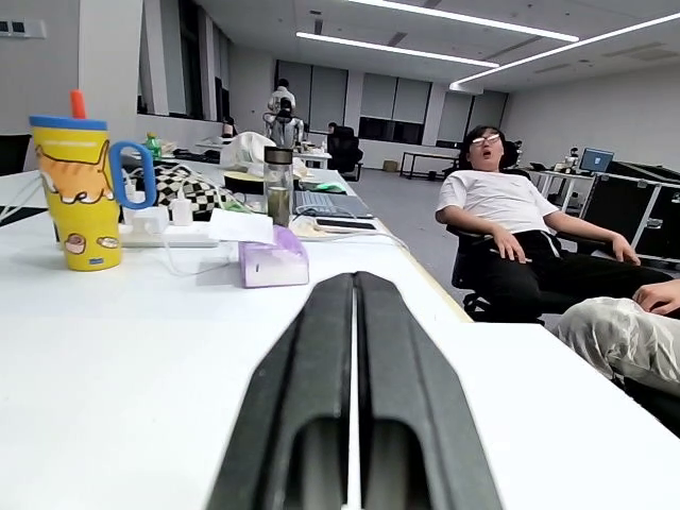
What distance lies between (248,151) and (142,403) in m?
1.416

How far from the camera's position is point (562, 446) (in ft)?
0.844

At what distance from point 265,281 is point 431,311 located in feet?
0.795

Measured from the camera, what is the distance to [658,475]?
237 millimetres

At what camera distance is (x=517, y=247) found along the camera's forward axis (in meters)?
1.205

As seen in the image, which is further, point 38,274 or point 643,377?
point 643,377

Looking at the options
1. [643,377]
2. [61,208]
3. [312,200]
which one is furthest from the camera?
[312,200]

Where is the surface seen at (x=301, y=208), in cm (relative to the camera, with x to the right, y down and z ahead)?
(-13.3, -17.7, 94.0)

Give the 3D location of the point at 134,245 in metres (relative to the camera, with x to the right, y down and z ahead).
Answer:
(-0.368, -0.040, 0.560)

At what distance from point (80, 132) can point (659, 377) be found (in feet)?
3.892

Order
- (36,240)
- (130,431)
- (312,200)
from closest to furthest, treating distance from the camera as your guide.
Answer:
(130,431) → (36,240) → (312,200)

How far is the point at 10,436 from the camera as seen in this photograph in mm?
215

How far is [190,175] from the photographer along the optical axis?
704 mm

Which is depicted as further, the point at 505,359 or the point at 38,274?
the point at 38,274

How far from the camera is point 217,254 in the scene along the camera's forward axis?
572mm

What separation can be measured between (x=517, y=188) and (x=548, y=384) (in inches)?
53.59

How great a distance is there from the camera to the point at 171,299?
16.25 inches

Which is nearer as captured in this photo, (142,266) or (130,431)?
(130,431)

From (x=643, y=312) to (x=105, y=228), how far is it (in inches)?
45.26

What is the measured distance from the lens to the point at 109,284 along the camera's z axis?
1.419 feet

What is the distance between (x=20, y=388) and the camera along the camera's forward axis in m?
0.254

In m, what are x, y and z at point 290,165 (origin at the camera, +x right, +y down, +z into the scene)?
(-0.122, -0.227, 0.704)

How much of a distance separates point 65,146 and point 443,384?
527 millimetres
